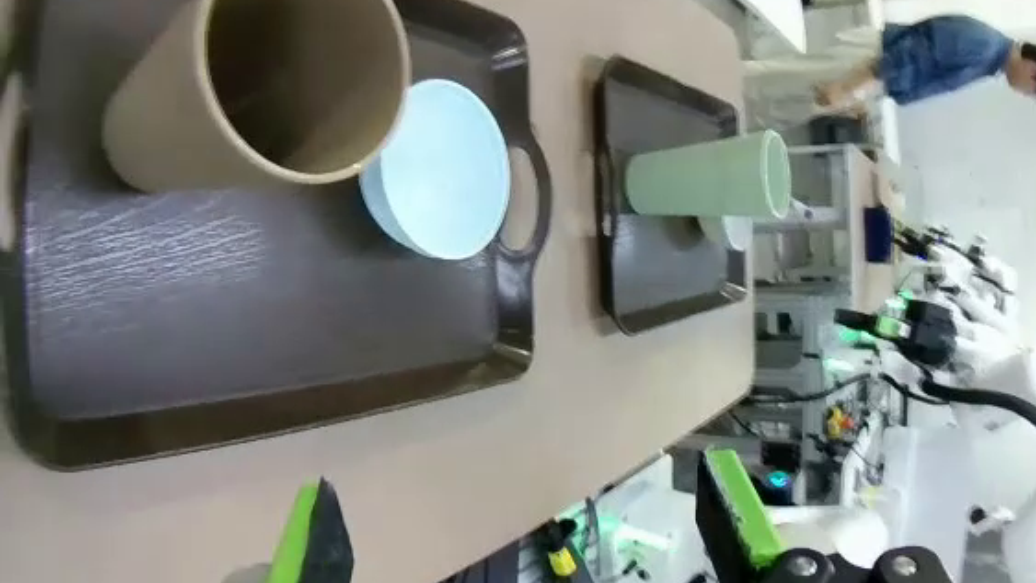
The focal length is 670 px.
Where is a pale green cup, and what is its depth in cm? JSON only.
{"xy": [725, 177], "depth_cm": 63.4}
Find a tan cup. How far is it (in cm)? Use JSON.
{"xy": [276, 80], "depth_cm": 28.5}
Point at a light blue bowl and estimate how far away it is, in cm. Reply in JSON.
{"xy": [435, 186], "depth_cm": 40.4}
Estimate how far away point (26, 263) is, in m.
0.239
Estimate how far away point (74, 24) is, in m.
0.254
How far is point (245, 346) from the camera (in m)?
0.345
